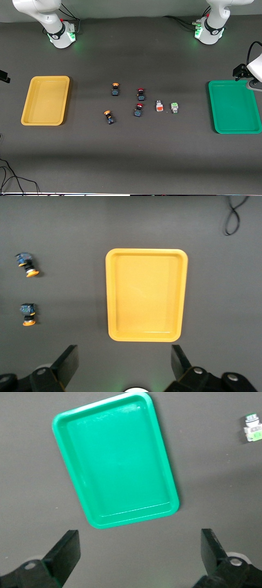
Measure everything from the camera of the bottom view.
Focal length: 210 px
Distance from the end of the fingers to the white-bodied green button at (254, 428), please. Approximately 0.425m
lateral offset of the green tray at (105, 402) from the gripper fingers? 0.108m to the left
What's the approach distance from the fingertips to the green tray at (105, 402)? Approximately 0.356m
In the wrist camera, up or down from the end effector centerline, how far is the green tray at (105, 402)? 0.181m up
